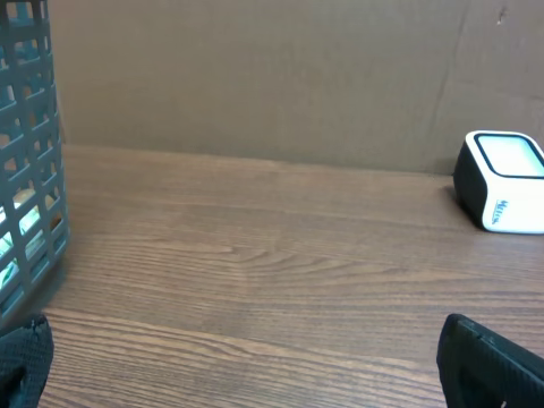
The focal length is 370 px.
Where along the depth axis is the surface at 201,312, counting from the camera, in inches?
It's roughly 12.7 in from the lens.
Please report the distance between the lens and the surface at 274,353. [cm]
Roughly 29.2 cm.
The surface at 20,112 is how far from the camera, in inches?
9.2 in.
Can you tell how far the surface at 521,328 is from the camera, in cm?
I'd estimate 33.5 cm.
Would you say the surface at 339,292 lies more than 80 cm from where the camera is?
no
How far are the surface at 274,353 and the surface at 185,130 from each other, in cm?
The distance is about 45.4 cm.
